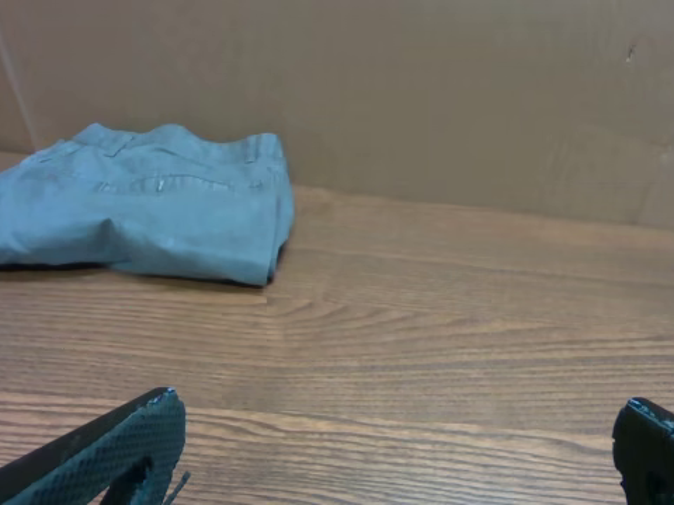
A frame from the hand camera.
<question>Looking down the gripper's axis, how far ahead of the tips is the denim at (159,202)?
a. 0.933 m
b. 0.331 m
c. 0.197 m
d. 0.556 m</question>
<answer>b</answer>
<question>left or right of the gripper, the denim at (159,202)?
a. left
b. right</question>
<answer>a</answer>
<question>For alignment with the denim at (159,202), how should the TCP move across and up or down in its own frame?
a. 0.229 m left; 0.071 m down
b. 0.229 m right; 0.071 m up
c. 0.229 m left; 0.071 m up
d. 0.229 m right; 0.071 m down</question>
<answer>a</answer>
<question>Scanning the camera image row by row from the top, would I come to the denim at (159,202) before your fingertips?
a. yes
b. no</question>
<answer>a</answer>
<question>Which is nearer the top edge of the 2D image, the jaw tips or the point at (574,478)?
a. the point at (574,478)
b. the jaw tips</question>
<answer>b</answer>
